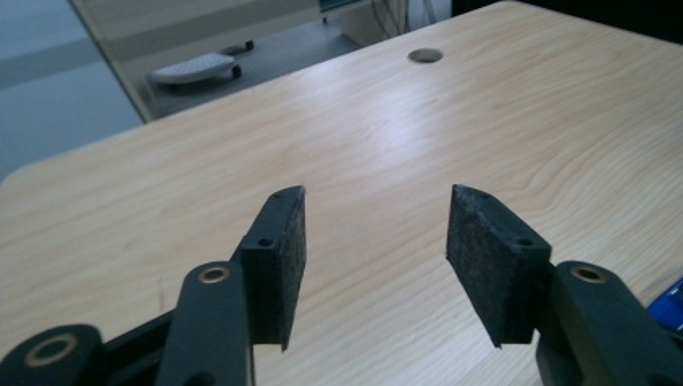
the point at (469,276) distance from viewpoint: 9 cm.
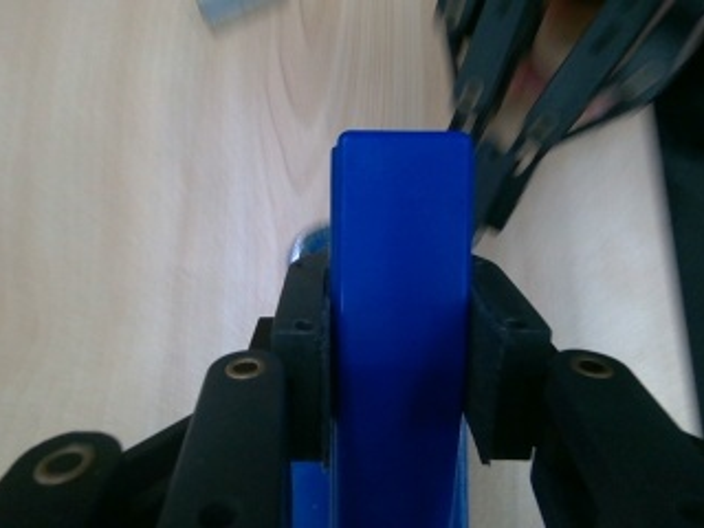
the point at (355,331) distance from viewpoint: 7 cm.
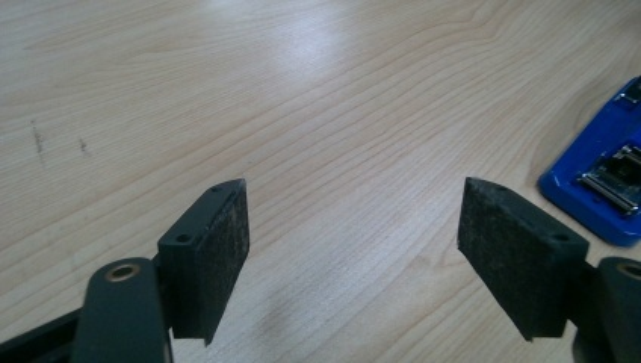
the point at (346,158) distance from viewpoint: 18 cm.
